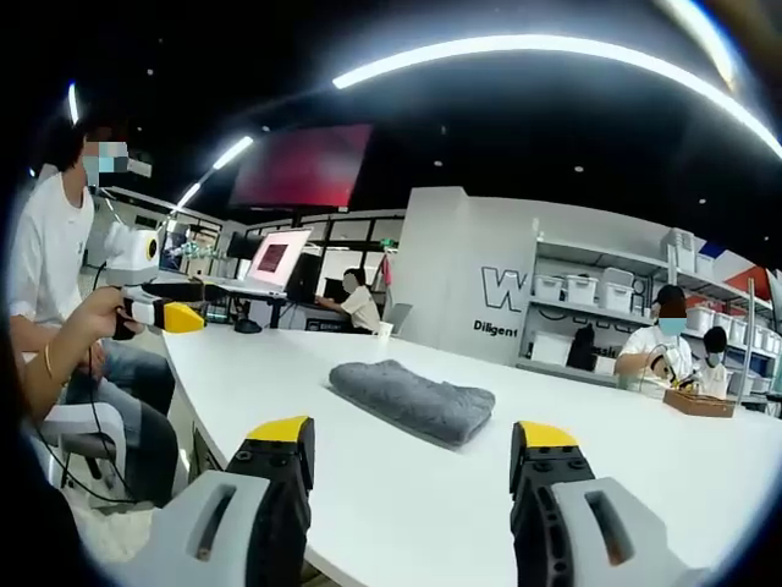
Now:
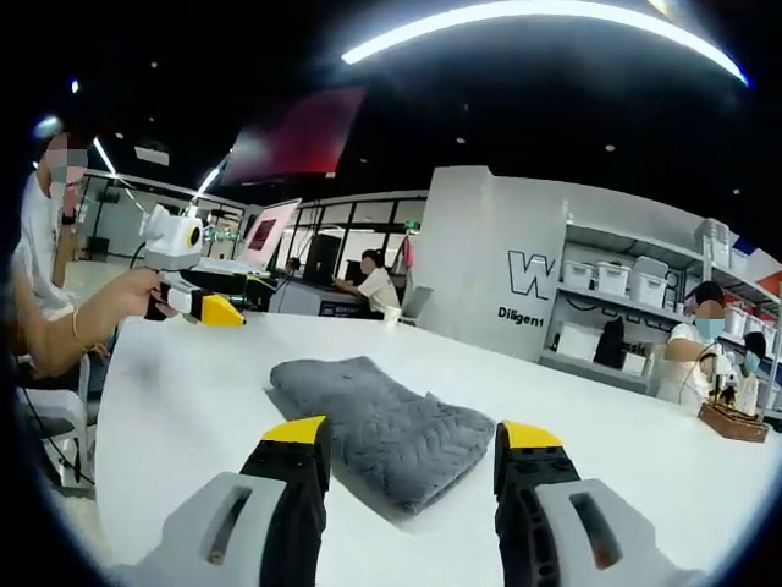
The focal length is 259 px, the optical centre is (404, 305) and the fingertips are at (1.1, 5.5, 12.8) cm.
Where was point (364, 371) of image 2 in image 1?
[394, 369]
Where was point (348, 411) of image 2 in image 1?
[391, 396]
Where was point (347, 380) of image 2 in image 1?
[385, 376]
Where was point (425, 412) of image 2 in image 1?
[448, 392]
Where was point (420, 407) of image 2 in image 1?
[440, 390]
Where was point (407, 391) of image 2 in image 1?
[428, 381]
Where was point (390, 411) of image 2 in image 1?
[418, 395]
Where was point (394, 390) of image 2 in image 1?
[418, 381]
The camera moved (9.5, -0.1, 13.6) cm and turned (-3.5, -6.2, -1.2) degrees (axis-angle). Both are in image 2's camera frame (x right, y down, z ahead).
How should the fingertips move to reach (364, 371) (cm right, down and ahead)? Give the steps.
Match in image 1: (394, 369)
Lens distortion: small
Corrected for the turn = (394, 369) rotated by (3.5, 6.2, 1.2) degrees = (421, 353)
Shift in x = 421 - 364 = 57 px
Pixels from centre = 421 - 404 = 17 px
Depth = (focal length * move right - pixels from centre * move ahead) / shift = (259 * 9.5 - 17 * 13.6) / 57 = (2460.5 - 231.2) / 57 = 2229.3 / 57 = 39.1 cm
Right of the camera ~ -6.2 cm
Down from the camera ~ 10.2 cm
From the fingertips = (right, down, depth) - fingertips = (-6.2, 10.2, 39.1) - (1.1, 5.5, 12.8) = (-7.3, 4.7, 26.3) cm
Between the fingers? no
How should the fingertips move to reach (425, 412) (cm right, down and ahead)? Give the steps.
Match in image 1: (448, 392)
Lens distortion: small
Corrected for the turn = (448, 392) rotated by (3.5, 6.2, 1.2) degrees = (475, 378)
Shift in x = 475 - 425 = 50 px
Pixels from centre = 475 - 404 = 71 px
Depth = (focal length * move right - pixels from centre * move ahead) / shift = (259 * 9.5 - 71 * 13.6) / 50 = (2460.5 - 965.6) / 50 = 1494.9 / 50 = 29.9 cm
Right of the camera ~ 2.6 cm
Down from the camera ~ 13.1 cm
From the fingertips = (right, down, depth) - fingertips = (2.6, 13.1, 29.9) - (1.1, 5.5, 12.8) = (1.5, 7.6, 17.1) cm
Between the fingers? no
